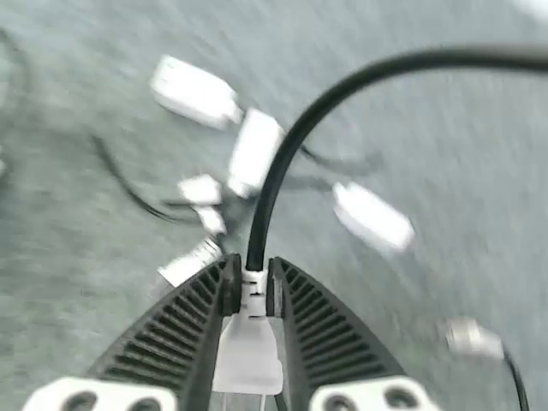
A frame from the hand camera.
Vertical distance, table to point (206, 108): 1.9cm
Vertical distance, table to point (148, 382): 17.9cm
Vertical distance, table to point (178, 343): 16.9cm
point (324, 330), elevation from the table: 17.2cm
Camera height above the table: 26.7cm
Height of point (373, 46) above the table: 0.0cm
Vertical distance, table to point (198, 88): 2.0cm
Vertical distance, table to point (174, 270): 0.0cm
